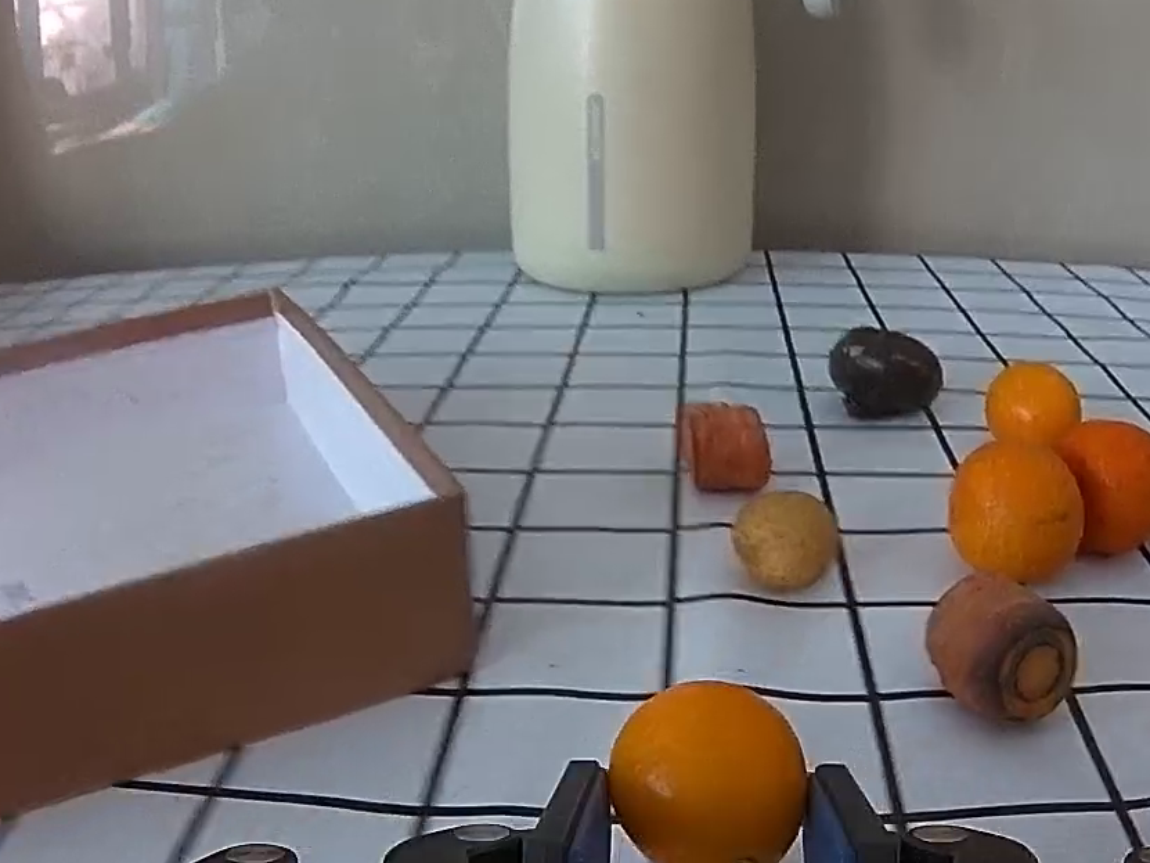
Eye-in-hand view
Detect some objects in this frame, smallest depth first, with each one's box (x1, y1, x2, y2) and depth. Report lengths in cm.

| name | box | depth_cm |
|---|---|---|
| small potato | [731, 490, 840, 593] | 26.1 |
| dark avocado | [828, 326, 942, 420] | 36.7 |

